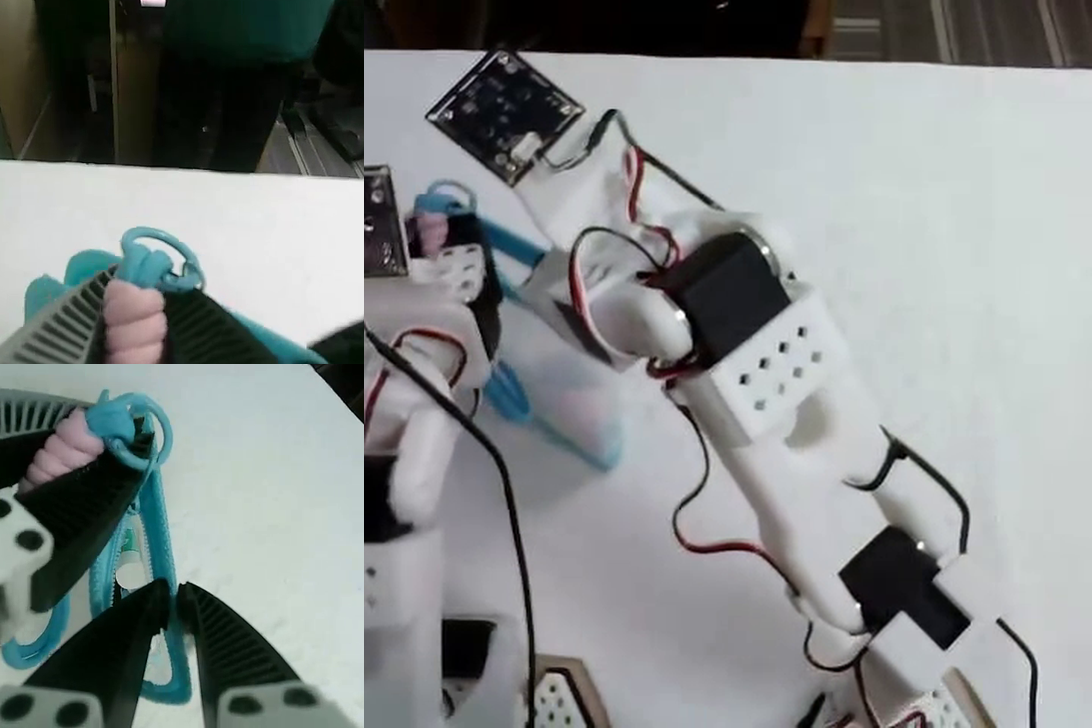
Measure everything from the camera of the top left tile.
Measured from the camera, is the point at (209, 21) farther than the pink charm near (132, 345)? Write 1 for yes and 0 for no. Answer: 1
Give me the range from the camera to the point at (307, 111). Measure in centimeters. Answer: 215 cm
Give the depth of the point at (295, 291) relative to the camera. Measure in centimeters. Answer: 39 cm
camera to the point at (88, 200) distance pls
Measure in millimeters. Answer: 465 mm
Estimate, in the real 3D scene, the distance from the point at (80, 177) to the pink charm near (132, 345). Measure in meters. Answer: 0.42 m
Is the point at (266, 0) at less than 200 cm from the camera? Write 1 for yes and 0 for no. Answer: 1
